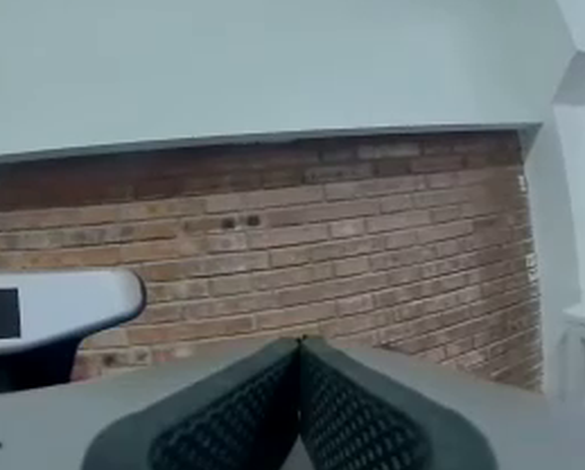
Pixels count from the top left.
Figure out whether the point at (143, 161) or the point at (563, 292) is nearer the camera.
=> the point at (143, 161)
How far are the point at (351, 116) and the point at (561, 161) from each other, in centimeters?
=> 78.3 cm
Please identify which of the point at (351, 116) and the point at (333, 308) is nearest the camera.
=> the point at (351, 116)
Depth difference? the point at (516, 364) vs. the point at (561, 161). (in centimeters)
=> 16.7 cm
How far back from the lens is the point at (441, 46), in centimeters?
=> 92.0 cm
